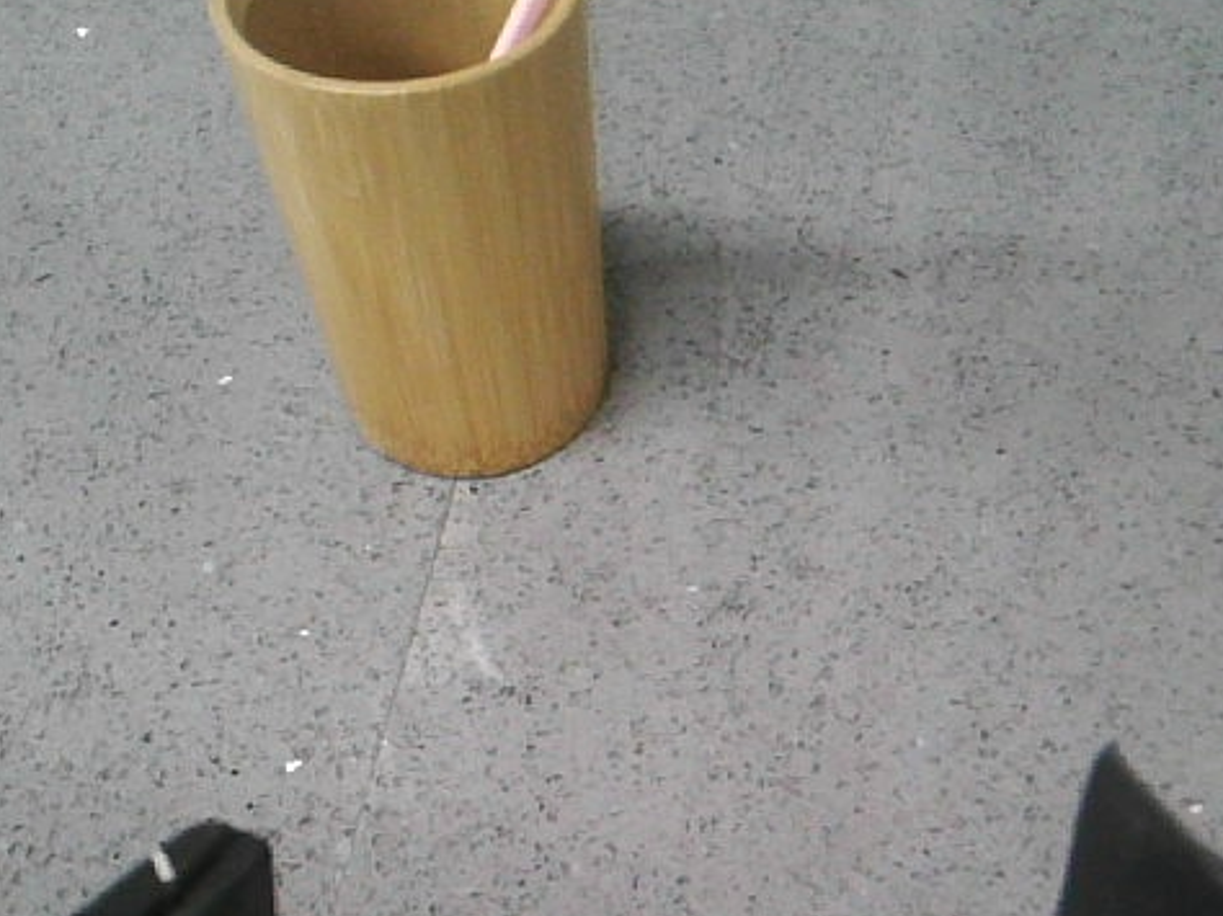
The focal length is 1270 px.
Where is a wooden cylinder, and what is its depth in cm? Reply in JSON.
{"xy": [429, 166], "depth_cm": 27.5}
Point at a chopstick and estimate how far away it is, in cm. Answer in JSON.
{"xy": [522, 19], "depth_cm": 28.8}
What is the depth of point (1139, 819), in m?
0.107
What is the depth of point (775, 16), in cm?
48.2
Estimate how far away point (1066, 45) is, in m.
0.465
